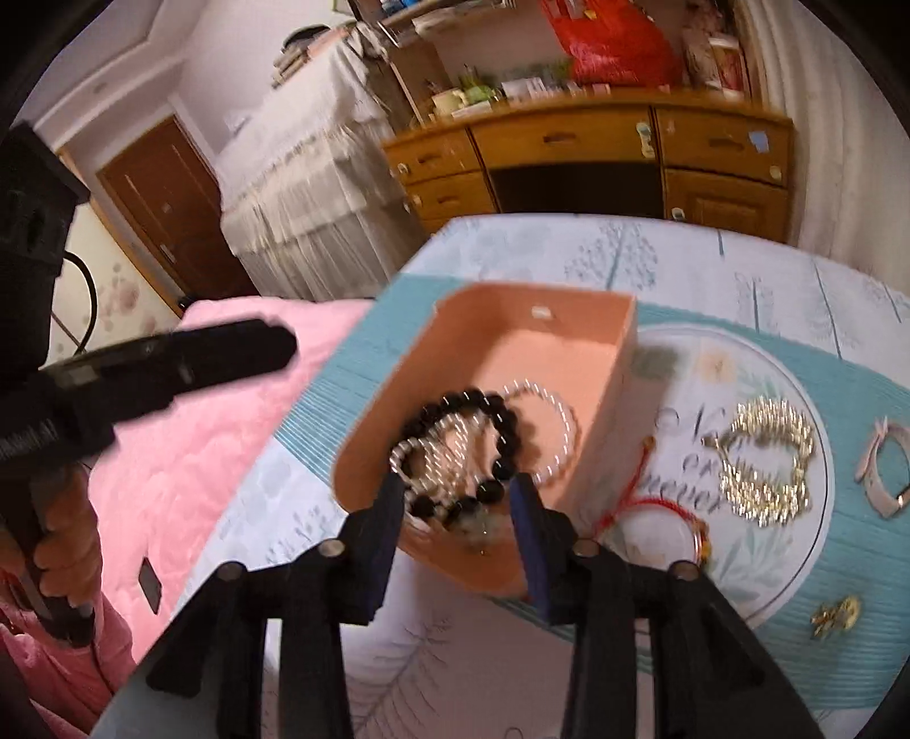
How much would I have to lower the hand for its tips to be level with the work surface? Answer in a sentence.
The fingertips are 0.068 m off the work surface.
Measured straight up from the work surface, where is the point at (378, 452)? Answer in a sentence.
The point at (378, 452) is 0.021 m above the work surface.
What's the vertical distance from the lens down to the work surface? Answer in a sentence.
The lens's height over the work surface is 0.183 m.
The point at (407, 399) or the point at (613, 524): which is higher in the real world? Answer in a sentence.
The one that's higher is the point at (407, 399).
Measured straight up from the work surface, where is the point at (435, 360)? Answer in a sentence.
The point at (435, 360) is 0.025 m above the work surface.
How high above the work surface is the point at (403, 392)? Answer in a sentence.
Relative to the work surface, the height of the point at (403, 392) is 0.031 m.
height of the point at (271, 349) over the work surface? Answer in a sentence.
Relative to the work surface, the height of the point at (271, 349) is 0.140 m.
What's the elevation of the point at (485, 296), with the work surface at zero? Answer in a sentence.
The point at (485, 296) is 0.038 m above the work surface.
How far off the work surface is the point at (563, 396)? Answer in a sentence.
The point at (563, 396) is 0.000 m above the work surface.
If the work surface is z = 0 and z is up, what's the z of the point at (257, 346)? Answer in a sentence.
Measured up from the work surface, the point at (257, 346) is at 0.144 m.
